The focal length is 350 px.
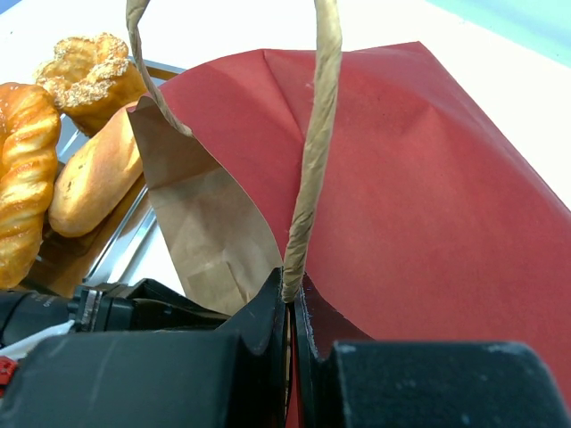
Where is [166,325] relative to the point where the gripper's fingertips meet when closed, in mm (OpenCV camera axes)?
(-76, 47, 66)

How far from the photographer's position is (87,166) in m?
0.390

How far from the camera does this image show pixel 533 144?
1.229 feet

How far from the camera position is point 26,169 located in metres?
0.367

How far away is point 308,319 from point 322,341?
0.049 feet

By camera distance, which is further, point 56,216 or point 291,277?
point 56,216

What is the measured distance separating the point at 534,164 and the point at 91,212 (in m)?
0.486

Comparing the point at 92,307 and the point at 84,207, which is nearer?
the point at 92,307

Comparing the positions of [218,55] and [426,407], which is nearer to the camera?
[426,407]

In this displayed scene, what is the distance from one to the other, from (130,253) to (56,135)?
0.156m

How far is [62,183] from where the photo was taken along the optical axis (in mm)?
388

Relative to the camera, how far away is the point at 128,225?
413mm

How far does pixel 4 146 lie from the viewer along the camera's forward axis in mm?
366

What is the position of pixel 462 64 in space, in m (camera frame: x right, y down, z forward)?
(0.212, -0.193, 0.433)

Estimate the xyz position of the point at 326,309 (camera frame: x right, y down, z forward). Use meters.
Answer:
(0.009, 0.025, 0.097)

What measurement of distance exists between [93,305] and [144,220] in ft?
0.803

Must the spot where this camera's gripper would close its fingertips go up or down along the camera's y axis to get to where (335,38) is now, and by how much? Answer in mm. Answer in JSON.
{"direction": "up", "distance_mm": 64}

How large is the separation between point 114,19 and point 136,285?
54.0cm

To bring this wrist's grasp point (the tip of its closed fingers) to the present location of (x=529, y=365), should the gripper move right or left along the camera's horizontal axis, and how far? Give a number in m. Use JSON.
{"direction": "right", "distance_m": 0.024}

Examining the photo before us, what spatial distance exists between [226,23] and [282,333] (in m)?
0.561

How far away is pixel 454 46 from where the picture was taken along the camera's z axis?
446 millimetres

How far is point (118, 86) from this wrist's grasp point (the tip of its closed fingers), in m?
0.393

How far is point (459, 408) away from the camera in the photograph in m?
0.030

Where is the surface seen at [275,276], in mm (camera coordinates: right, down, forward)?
(-6, 21, 128)

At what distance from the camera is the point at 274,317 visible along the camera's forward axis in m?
0.090

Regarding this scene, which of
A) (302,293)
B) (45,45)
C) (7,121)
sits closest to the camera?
(302,293)

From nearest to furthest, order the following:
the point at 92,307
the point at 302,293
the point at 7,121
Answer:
1. the point at 302,293
2. the point at 92,307
3. the point at 7,121
